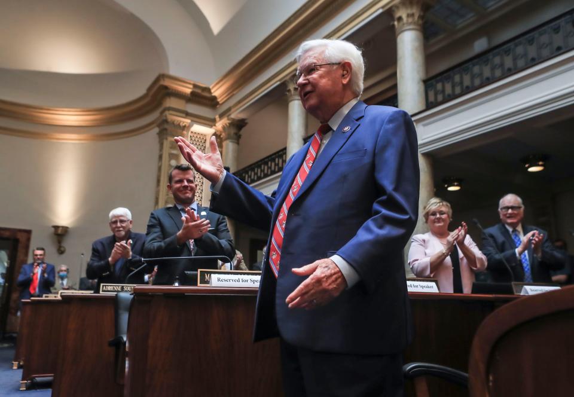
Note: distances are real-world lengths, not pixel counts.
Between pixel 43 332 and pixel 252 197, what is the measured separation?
368cm

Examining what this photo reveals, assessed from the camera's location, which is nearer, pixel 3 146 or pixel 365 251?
pixel 365 251

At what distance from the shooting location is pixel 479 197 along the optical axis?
31.9 feet

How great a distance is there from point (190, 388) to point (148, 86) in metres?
11.6

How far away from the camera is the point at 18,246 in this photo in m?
11.5

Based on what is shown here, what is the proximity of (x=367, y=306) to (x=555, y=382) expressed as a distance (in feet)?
1.77

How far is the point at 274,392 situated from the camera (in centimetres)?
182

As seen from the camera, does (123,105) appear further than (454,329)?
Yes

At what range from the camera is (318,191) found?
3.95 ft

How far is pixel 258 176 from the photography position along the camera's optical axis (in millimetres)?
11422

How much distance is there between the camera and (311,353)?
1.09 metres

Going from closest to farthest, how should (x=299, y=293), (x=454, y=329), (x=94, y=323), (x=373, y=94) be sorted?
1. (x=299, y=293)
2. (x=454, y=329)
3. (x=94, y=323)
4. (x=373, y=94)

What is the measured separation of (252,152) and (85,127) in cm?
468

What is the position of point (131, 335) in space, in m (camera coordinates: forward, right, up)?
(1.70, -0.57, -0.50)

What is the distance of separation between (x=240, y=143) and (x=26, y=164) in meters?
5.71

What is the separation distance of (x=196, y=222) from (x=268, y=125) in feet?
39.4

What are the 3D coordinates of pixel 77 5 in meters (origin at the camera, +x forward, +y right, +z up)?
(11.72, -5.32, 4.91)

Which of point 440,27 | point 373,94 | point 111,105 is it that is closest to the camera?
point 440,27

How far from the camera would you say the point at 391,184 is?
1090 millimetres

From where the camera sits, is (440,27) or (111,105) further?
(111,105)

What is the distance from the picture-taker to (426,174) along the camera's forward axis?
6773mm

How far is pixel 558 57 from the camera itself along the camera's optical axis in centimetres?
527

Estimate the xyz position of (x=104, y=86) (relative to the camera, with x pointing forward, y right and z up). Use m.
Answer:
(12.95, -5.12, 3.13)
